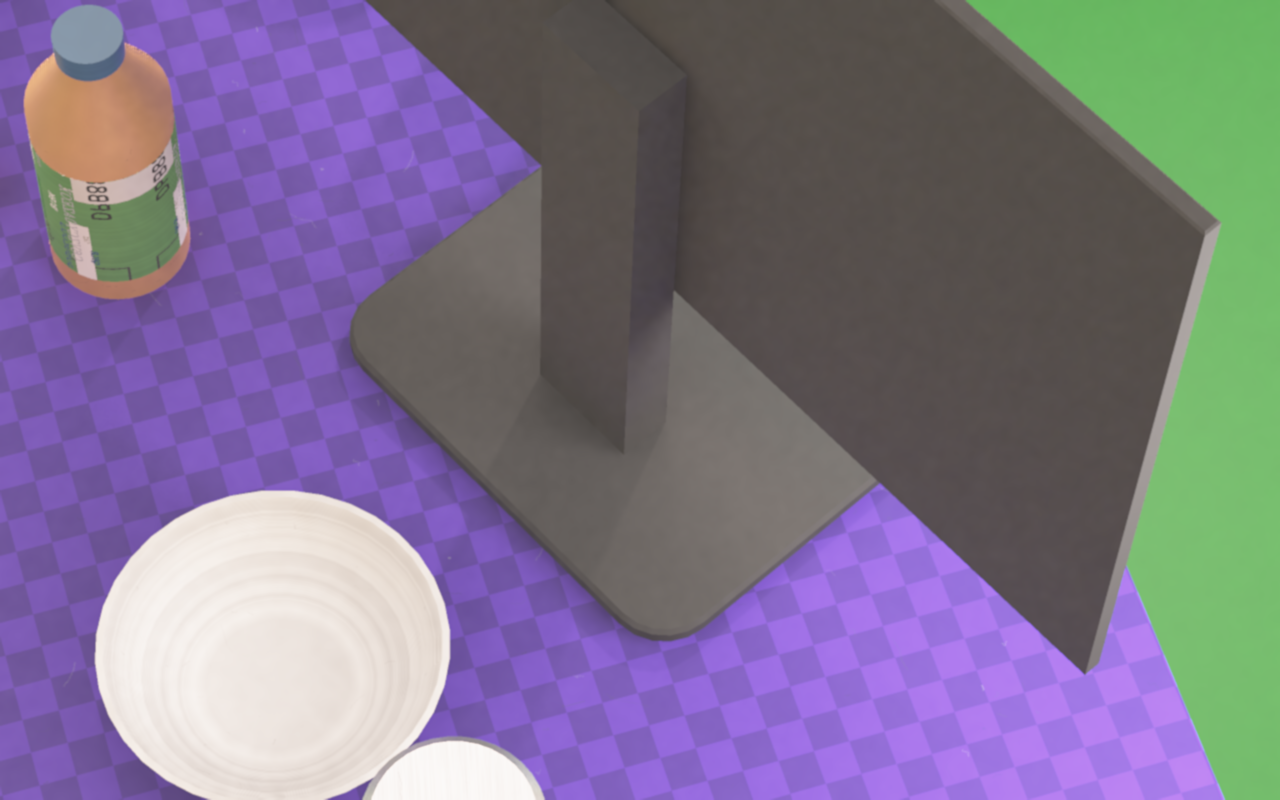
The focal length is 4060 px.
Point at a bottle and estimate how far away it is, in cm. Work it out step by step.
Pixel: (107, 159)
Edge pixels: (34, 164), (177, 138)
Span in the image = √((177 - 34)² + (164 - 138)²) = 145 px
True span ≈ 6.3 cm
Distance = focal length × true span / span in the image = 4060 × 6.3 / 145 = 176.4 cm
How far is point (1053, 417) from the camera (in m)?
1.495
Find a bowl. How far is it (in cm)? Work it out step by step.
Pixel: (272, 648)
Edge pixels: (96, 645), (449, 645)
Span in the image = 449 - 96 = 353 px
True span ≈ 14.7 cm
Distance = focal length × true span / span in the image = 4060 × 14.7 / 353 = 169.1 cm
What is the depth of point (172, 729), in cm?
170.9
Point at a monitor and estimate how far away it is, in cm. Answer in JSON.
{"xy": [829, 263], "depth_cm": 156.4}
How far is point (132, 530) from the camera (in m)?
1.769
